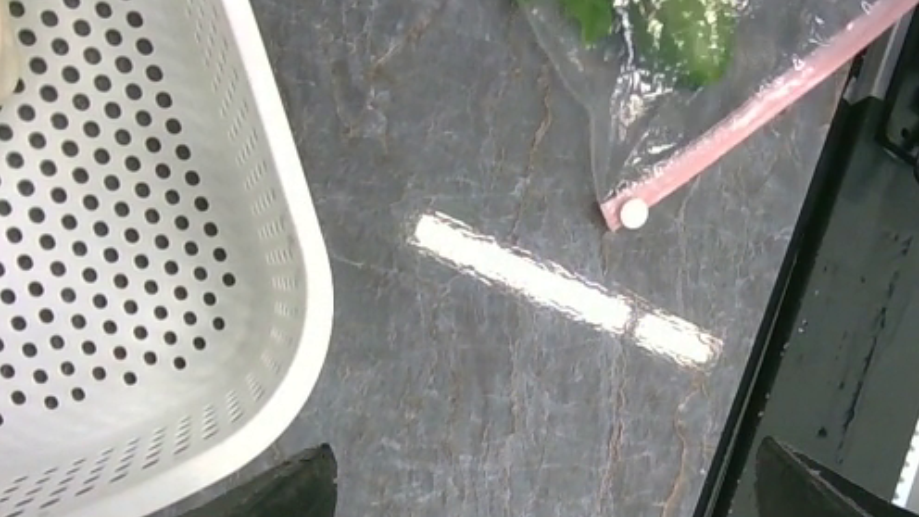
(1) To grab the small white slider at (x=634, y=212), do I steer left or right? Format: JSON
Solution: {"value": "right"}
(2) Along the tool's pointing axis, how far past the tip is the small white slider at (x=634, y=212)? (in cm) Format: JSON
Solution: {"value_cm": 24.2}
